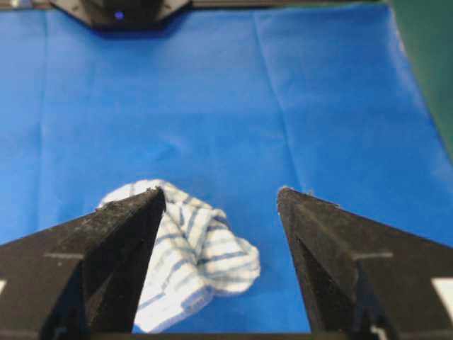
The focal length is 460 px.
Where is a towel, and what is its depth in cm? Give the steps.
Pixel: (185, 244)
Endpoints: (164, 181), (202, 308)
Apparent size = √((202 − 164)² + (308 − 181)²) = 133 px
True size ≈ 11.6 cm
Depth = focal length × true size / apparent size = 460 × 11.6 / 133 = 40.1 cm
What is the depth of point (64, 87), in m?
0.564
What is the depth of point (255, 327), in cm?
40.6
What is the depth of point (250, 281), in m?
0.415
